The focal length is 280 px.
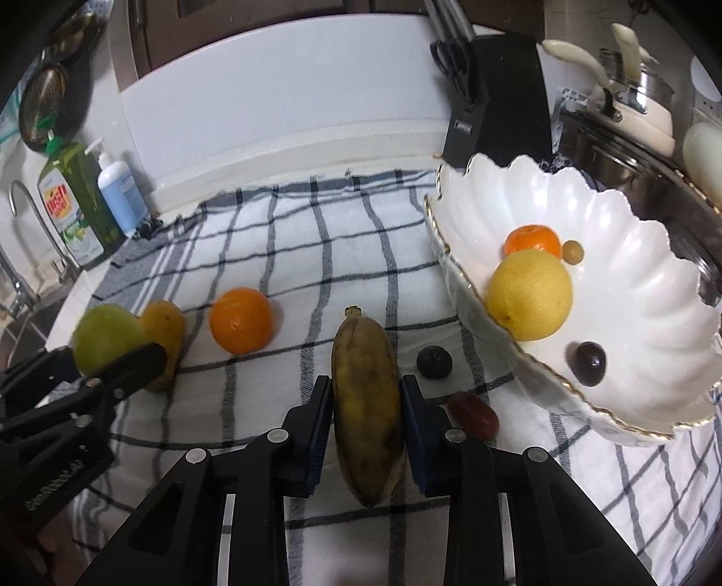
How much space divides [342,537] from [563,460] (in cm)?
13.1

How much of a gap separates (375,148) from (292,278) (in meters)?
0.283

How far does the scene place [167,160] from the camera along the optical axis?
320mm

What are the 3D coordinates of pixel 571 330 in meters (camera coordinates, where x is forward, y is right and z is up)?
(0.165, 0.153, -0.015)

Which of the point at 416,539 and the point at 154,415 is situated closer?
the point at 416,539

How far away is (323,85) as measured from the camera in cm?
30.1

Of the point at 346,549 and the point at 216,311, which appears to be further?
the point at 216,311

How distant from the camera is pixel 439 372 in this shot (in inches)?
6.12

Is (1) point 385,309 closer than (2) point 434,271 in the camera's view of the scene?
Yes

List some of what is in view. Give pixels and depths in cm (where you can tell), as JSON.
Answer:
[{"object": "browning banana", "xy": [367, 405], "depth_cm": 9.9}, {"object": "dark round fruit", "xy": [434, 362], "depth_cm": 15.7}, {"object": "tangerine", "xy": [533, 238], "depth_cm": 17.4}, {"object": "scalloped white bowl", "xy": [632, 252]}, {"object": "yellow mango", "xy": [165, 331], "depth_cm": 16.4}, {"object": "dark grape", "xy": [591, 363], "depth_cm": 12.5}]

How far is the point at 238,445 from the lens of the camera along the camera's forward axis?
138mm

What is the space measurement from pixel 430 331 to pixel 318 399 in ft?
0.345

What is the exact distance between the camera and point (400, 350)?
17.4cm

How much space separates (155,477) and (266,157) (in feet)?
1.367

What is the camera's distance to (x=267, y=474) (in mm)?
58

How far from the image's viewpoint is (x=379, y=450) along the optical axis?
0.089 metres

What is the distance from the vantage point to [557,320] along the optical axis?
0.126m

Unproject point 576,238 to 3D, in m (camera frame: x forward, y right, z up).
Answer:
(0.222, 0.220, 0.075)
